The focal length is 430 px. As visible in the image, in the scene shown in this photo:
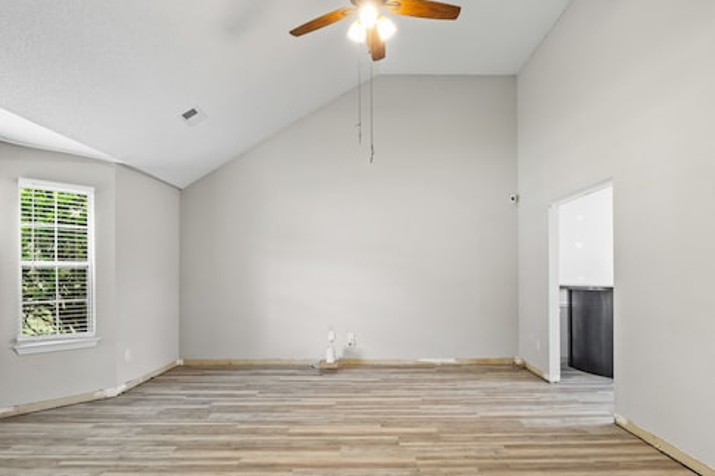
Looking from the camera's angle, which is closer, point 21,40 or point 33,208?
point 21,40

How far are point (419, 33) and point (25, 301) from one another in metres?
4.79

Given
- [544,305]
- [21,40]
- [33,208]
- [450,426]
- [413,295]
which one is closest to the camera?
[21,40]

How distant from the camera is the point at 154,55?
3503 mm

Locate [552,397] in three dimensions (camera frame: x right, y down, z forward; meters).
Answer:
(1.96, 1.61, 4.20)

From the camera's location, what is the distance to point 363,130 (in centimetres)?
608

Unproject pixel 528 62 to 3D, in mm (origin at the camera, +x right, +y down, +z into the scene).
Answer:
(2180, -2214, 5605)

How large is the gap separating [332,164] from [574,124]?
3.05m

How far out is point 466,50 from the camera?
5.37 m

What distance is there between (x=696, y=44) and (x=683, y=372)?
2.07m

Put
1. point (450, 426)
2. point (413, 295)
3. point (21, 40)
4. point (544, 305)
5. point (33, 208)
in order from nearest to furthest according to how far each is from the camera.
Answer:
point (21, 40), point (450, 426), point (33, 208), point (544, 305), point (413, 295)

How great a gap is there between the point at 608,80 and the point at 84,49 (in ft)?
13.1

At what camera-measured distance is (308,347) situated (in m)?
5.84

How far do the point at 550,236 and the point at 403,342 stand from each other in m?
2.32

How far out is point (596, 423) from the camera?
345 cm

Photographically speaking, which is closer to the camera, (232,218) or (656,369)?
(656,369)

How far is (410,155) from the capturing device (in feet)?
19.8

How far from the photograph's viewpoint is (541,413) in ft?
12.2

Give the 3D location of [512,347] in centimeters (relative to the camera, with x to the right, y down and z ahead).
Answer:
(209, 148, 570)

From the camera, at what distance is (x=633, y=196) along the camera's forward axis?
3318mm

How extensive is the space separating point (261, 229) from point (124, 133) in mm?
2190

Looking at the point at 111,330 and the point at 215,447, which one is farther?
the point at 111,330

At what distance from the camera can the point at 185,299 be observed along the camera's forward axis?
594 centimetres
